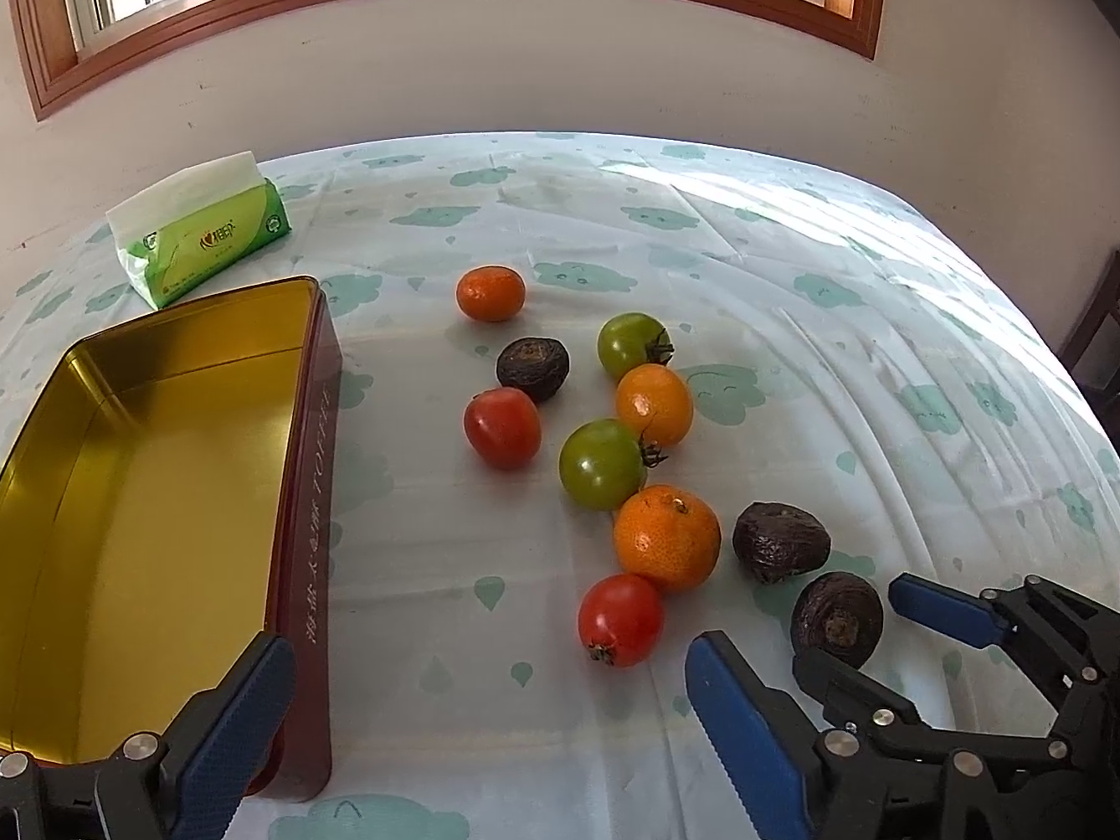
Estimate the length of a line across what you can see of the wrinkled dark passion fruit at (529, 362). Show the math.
True size ≈ 3.3 cm
Opposite edges: (504, 349), (564, 381)
Apparent size = √((564 - 504)² + (381 - 349)²) = 68 px
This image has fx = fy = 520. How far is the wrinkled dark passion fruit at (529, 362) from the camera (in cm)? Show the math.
Depth = focal length · true size / apparent size = 520 · 3.3 / 68 = 25.2 cm
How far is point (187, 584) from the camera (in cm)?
19.5
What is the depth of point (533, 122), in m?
0.682
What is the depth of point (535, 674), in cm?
17.3
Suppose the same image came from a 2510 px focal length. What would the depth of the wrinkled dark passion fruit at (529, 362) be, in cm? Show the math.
Depth = focal length · true size / apparent size = 2510 · 3.3 / 68 = 121.8 cm
